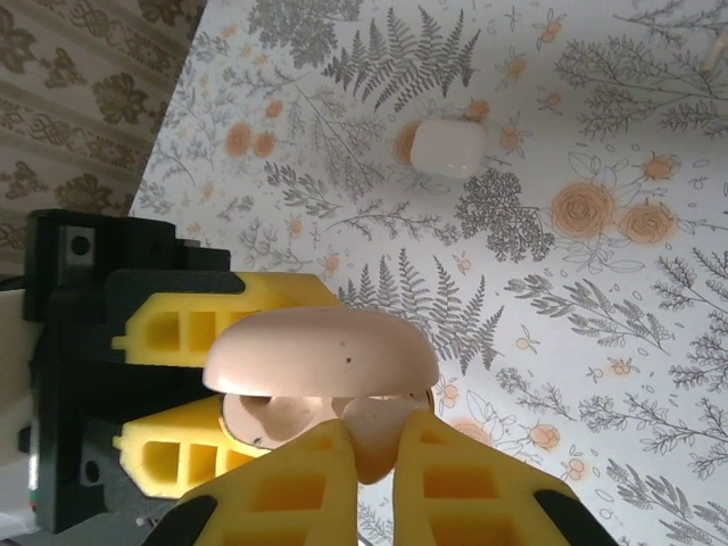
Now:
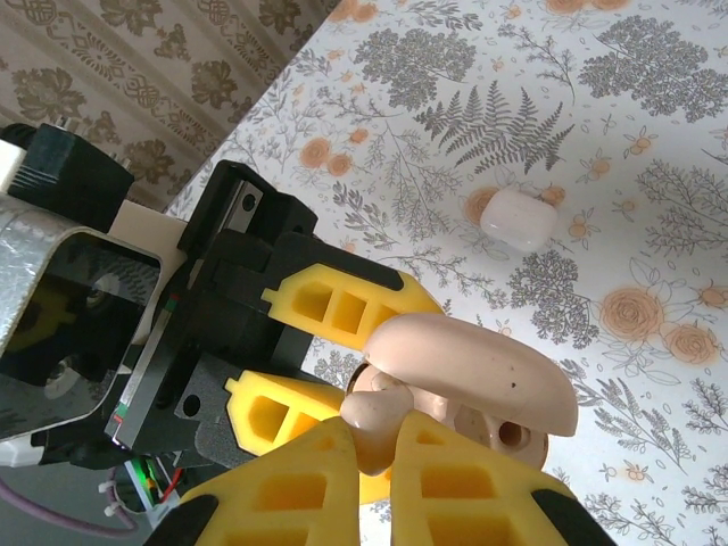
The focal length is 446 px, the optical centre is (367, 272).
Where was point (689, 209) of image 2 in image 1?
[615, 84]
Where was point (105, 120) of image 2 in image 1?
[22, 170]
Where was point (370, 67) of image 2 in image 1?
[266, 33]
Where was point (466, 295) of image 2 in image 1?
[418, 239]
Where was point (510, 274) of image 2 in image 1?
[455, 205]
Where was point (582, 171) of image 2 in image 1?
[500, 76]
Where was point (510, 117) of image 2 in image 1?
[415, 42]
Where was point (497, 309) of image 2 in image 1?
[451, 245]
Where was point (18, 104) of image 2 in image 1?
out of view
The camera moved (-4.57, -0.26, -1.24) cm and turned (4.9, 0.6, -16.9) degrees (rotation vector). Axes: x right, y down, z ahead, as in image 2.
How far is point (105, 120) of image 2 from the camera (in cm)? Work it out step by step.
Match in image 1: (22, 170)
Lens distortion: small
With the camera's turn undone = (22, 170) rotated by (-4.9, -0.6, 16.9) degrees = (62, 114)
Shift in x = 62 - 105 = -43 px
Pixels from centre = 62 - 367 = -305 px
Depth = (focal length * move right - pixels from centre * move ahead) / shift = (446 * (-4.57) - (-305) * (-1.24)) / (-43) = (-2038.22 - 378.2) / (-43) = -2416.42 / (-43) = 56.2 cm
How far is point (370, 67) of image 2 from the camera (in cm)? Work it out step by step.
Match in image 1: (266, 33)
Lens distortion: small
With the camera's turn undone = (266, 33) rotated by (-4.9, -0.6, 16.9) degrees = (331, 61)
Shift in x = 331 - 370 = -39 px
Pixels from centre = 331 - 367 = -36 px
Depth = (focal length * move right - pixels from centre * move ahead) / shift = (446 * (-4.57) - (-36) * (-1.24)) / (-39) = (-2038.22 - 44.64) / (-39) = -2082.86 / (-39) = 53.4 cm
